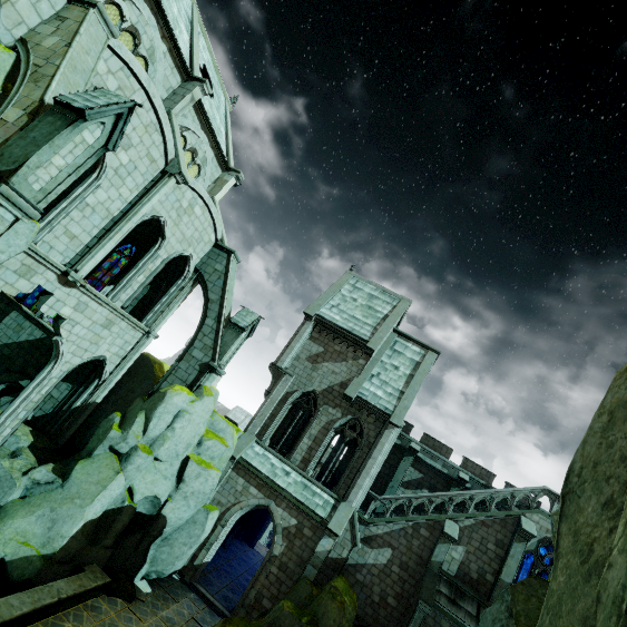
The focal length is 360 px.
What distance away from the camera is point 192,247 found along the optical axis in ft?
65.2

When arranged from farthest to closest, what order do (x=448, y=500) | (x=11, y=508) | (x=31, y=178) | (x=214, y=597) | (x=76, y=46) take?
(x=448, y=500) → (x=214, y=597) → (x=11, y=508) → (x=76, y=46) → (x=31, y=178)

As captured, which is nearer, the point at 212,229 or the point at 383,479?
the point at 212,229

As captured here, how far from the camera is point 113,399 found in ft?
61.6

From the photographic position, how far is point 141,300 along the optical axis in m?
20.4

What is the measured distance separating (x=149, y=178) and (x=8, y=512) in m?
14.0

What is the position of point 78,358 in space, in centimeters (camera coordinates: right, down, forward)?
(-1075, 208, 1647)

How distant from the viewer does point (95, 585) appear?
12.8 m

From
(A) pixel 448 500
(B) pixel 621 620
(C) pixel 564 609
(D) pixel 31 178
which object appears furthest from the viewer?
(A) pixel 448 500

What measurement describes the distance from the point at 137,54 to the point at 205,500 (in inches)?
813

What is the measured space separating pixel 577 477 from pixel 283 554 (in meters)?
17.5

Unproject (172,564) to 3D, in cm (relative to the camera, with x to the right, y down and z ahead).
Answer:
(-640, 1140, 1597)

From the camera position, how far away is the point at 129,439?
1494 cm

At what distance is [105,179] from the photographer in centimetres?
1416

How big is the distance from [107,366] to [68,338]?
3.04 metres

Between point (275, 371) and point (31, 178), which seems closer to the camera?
point (31, 178)

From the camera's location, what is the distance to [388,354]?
952 inches

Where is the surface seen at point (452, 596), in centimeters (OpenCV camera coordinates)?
(680, 1382, 1686)

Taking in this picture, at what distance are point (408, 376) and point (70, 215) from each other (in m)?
19.6

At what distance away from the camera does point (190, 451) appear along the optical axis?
16832mm

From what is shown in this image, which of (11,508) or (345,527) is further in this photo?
(345,527)

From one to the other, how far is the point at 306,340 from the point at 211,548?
12804 mm

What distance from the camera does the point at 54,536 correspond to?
12.7 m
